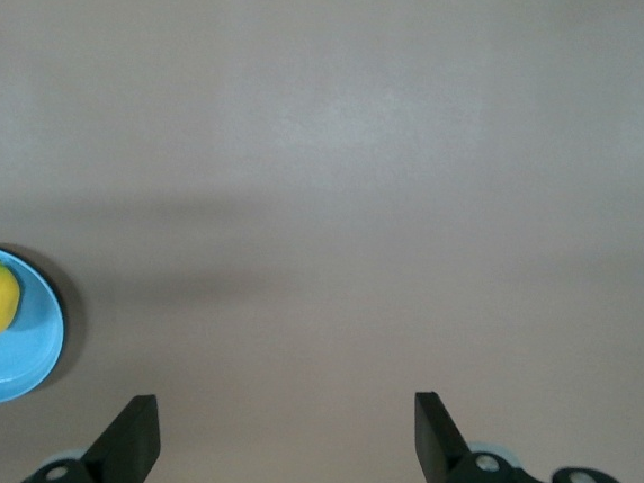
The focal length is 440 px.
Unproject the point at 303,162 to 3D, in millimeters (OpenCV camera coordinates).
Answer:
(-23, -97, 537)

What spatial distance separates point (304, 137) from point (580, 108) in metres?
0.358

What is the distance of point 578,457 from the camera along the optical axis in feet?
2.148

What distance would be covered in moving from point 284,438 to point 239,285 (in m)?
0.228

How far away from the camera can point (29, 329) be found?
0.529m

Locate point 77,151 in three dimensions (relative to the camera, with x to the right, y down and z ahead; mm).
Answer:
(-290, -107, 509)

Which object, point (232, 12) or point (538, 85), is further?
point (538, 85)

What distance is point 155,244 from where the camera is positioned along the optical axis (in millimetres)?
537

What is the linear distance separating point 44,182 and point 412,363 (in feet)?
1.708

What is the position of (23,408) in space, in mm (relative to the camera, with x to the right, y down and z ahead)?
(-389, 217, 557)

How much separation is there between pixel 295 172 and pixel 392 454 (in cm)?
42.0

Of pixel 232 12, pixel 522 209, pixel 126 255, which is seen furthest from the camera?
pixel 522 209

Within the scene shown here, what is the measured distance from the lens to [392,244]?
56.7cm

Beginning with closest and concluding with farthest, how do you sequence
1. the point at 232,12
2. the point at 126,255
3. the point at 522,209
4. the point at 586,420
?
the point at 232,12 → the point at 126,255 → the point at 522,209 → the point at 586,420

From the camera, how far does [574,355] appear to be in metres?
0.623

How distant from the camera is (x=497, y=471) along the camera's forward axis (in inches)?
3.99

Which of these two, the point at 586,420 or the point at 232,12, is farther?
the point at 586,420

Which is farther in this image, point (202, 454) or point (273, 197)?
point (202, 454)

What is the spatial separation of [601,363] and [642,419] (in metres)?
0.121

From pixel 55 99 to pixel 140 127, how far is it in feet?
0.325

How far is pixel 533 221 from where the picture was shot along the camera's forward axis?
581 millimetres

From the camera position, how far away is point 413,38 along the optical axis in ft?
1.720

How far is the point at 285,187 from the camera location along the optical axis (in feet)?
1.773
